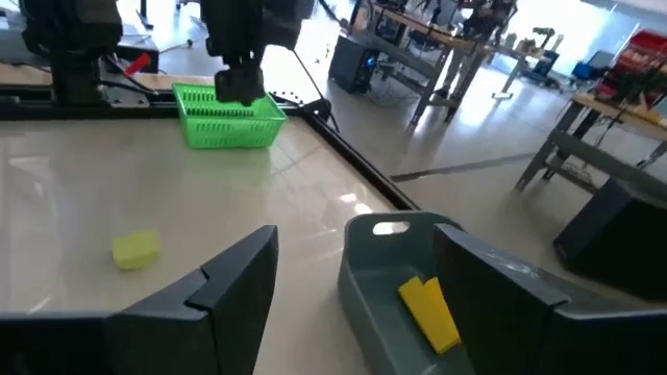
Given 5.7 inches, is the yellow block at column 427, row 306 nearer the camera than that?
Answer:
no
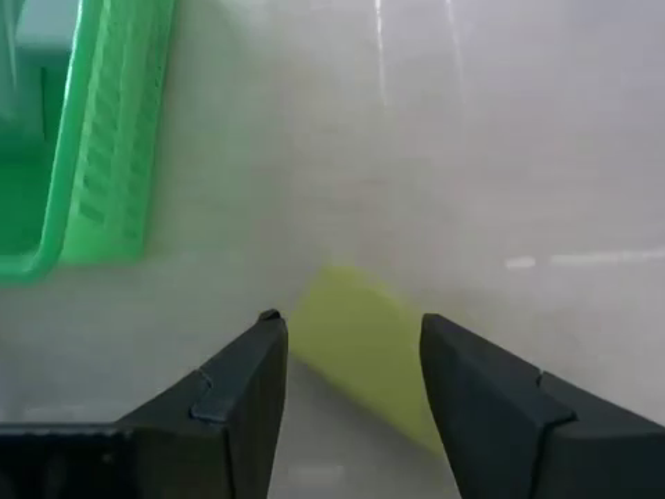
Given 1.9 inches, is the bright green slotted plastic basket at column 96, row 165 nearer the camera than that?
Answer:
no
